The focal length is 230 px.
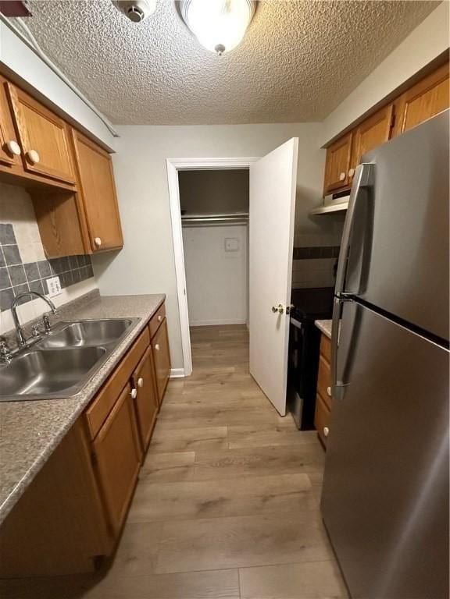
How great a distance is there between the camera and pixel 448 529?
495mm

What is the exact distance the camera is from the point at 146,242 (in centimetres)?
210

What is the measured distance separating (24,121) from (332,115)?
1.95 m

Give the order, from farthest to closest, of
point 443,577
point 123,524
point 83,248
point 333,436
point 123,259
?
point 123,259
point 83,248
point 123,524
point 333,436
point 443,577

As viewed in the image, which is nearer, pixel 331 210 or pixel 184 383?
pixel 331 210

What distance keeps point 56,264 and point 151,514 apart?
1.69 metres

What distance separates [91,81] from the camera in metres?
1.30

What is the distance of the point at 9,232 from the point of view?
1.31 metres

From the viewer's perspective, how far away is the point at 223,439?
66.4 inches

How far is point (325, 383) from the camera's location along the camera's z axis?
1.47 meters

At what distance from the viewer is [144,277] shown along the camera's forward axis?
2186 mm

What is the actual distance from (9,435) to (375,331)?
45.1 inches

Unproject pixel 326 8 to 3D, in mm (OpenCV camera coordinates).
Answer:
(399, -1147, 912)

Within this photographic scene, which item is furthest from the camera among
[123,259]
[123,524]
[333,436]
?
[123,259]

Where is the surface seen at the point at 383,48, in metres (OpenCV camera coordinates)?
(0.78, -1.23, 1.13)

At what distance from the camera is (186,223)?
10.5ft

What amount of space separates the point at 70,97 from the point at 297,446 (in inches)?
103

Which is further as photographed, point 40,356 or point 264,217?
point 264,217

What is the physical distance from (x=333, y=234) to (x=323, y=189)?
408 mm

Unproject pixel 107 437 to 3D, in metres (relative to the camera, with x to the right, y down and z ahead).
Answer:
(-0.52, 0.61, 1.02)

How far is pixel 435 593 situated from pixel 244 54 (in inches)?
79.2

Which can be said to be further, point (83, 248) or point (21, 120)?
point (83, 248)

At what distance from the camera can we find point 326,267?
7.33ft
